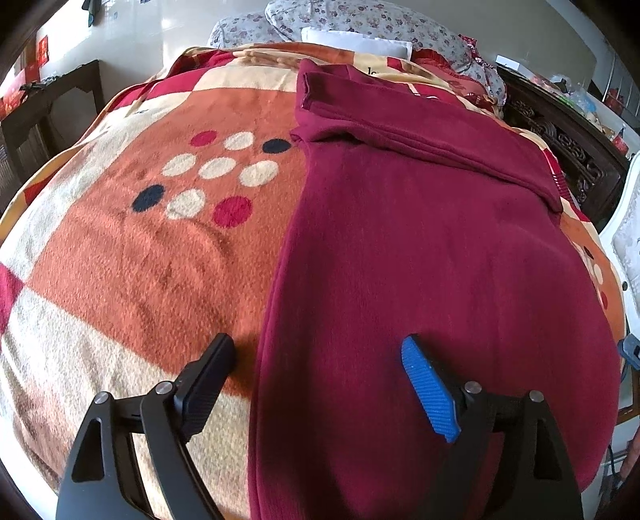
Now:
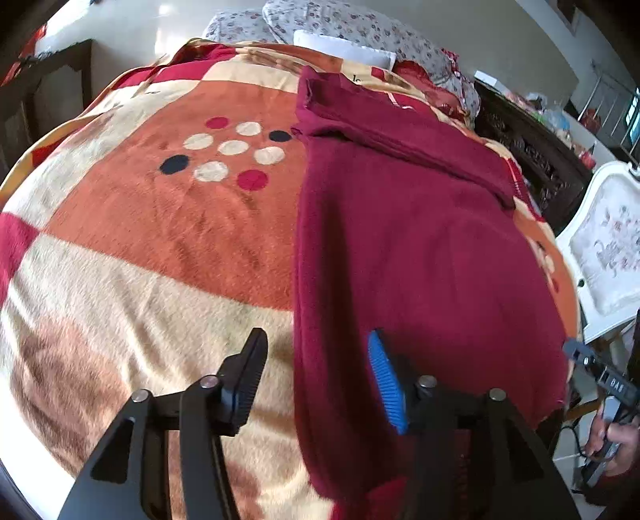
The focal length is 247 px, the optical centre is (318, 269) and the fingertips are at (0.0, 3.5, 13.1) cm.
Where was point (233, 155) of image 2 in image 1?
[215, 178]
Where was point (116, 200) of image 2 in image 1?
[87, 248]
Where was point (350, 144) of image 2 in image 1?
[362, 148]
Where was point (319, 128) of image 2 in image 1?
[320, 131]
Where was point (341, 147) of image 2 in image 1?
[351, 154]
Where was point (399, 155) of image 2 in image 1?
[425, 157]
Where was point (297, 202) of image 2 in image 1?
[287, 239]
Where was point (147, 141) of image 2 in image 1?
[125, 171]
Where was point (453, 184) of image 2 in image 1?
[493, 189]
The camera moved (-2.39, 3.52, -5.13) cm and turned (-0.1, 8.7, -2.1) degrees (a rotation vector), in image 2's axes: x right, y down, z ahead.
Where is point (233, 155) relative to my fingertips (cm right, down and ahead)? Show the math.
In image 1: (215, 178)
Lens distortion: significant, but it mostly cancels in the depth
Corrected for the turn = (215, 178) rotated by (0.1, -8.7, 2.1) degrees = (171, 166)
Shift in x = 171 - 233 = -62 px
Pixels from centre = 171 - 318 = -147 px
Depth = (focal length * move right - pixels from centre * move ahead) / shift = (247 * (-2.39) - (-147) * (-5.13)) / (-62) = (-590.33 - 754.11) / (-62) = -1344.44 / (-62) = 21.7 cm
Right of the camera: about -8.5 cm
Down from the camera: about -11.5 cm
Offset = (right, down, depth) - fingertips = (-8.5, -11.5, 21.7) - (0.0, 3.5, 13.1) = (-8.5, -15.0, 8.6) cm
Is that point where the fingertips would close? no
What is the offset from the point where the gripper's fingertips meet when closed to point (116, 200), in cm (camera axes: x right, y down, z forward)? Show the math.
In image 1: (87, 248)
Lens distortion: too large to triangulate
Depth by eye: about 14.8 cm
Right of the camera: about -16.9 cm
Down from the camera: about -5.8 cm
Offset = (right, down, depth) - fingertips = (-16.9, -5.8, 14.8) - (0.0, 3.5, 13.1) = (-16.9, -9.3, 1.7) cm
Is that point where the fingertips would close? no
